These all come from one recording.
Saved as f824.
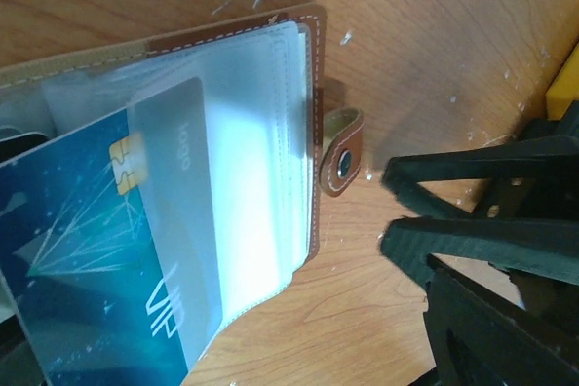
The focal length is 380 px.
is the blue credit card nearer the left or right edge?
left
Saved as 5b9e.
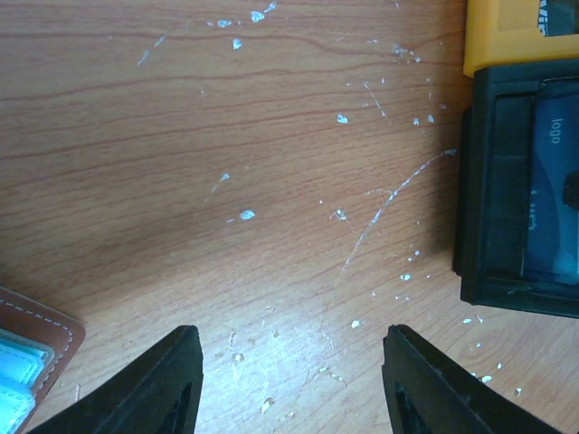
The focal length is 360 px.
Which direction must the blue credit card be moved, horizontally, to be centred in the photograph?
left
